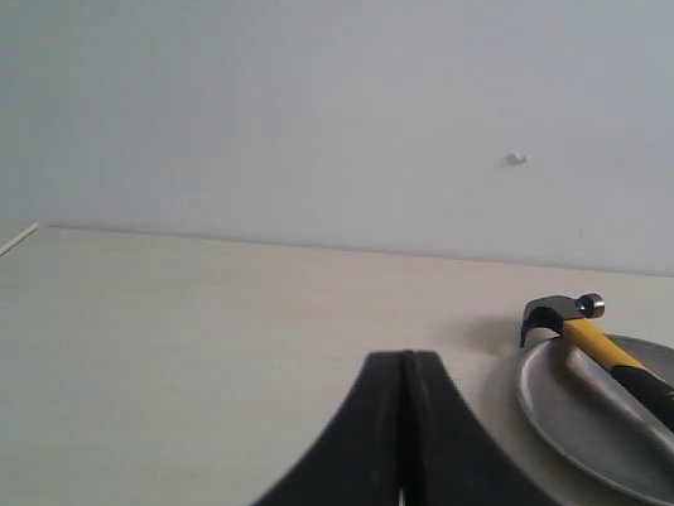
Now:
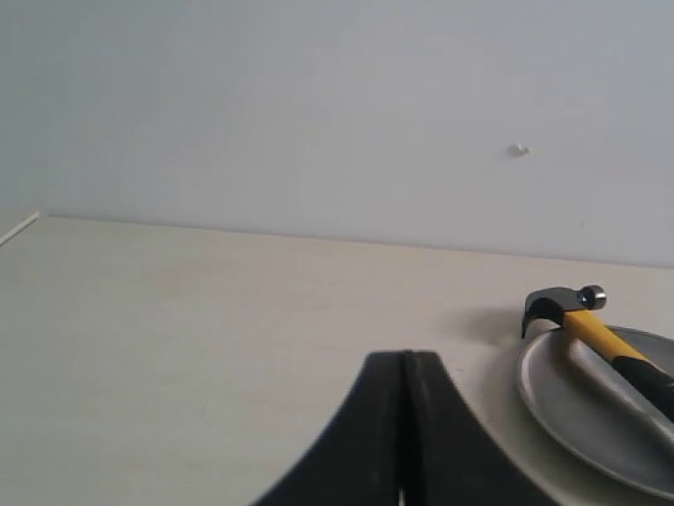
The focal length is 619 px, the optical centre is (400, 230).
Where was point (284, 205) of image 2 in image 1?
[283, 214]
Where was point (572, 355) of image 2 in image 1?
[571, 363]
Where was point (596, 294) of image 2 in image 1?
[595, 303]
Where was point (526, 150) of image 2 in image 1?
[524, 159]
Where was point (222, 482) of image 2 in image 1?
[220, 493]
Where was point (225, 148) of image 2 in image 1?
[224, 157]
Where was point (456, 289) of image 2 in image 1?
[454, 298]
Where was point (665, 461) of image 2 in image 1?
[664, 470]
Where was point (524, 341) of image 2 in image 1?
[523, 350]
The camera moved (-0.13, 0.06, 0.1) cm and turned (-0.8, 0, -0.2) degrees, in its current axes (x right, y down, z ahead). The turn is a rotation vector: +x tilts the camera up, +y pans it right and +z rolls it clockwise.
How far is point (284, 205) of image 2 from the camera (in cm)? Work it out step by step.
In image 1: (283, 214)
Lens distortion: small
Corrected for the turn = (283, 214) rotated by (0.8, 0, 0.2) degrees = (283, 205)
Disparity in x = 283 - 284 = -1 px, too small to triangulate
Estimated depth ≈ 69.3 cm
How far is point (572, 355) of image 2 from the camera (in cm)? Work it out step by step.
In image 1: (571, 363)
Lens distortion: small
Corrected for the turn = (571, 363) rotated by (0.8, 0, 0.2) degrees = (570, 355)
Disparity in x = 570 - 572 = -2 px, too small to triangulate
Estimated depth ≈ 51.9 cm
